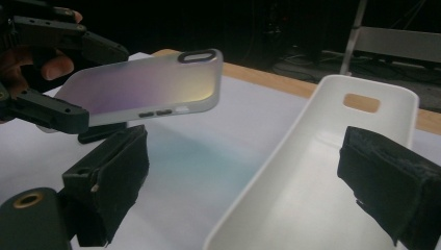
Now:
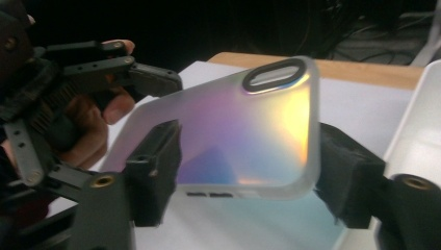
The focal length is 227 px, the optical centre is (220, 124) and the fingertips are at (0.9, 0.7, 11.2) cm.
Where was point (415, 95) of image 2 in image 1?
[311, 98]
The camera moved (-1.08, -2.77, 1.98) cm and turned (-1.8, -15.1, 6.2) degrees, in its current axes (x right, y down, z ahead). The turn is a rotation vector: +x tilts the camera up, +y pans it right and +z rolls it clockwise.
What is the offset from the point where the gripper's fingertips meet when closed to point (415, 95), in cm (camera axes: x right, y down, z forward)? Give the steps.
Same point in image 1: (311, 98)
Lens distortion: small
Corrected for the turn = (311, 98) rotated by (1.8, 15.1, -6.2) degrees = (387, 71)
Shift in x = 387 - 415 = -28 px
Pixels from centre = 387 - 220 = 167 px
Depth = (focal length * move right - pixels from centre * move ahead) / shift = (227 * (-1.08) - 167 * 1.98) / (-28) = (-245.16 - 330.66) / (-28) = -575.82 / (-28) = 20.6 cm
Right of the camera ≈ 18.0 cm
Down from the camera ≈ -2.7 cm
Offset = (right, down, depth) - fingertips = (18.0, -2.7, 20.6) - (0.9, 0.7, 11.2) = (17.1, -3.4, 9.4) cm
Would the fingertips close on that exact spot? no
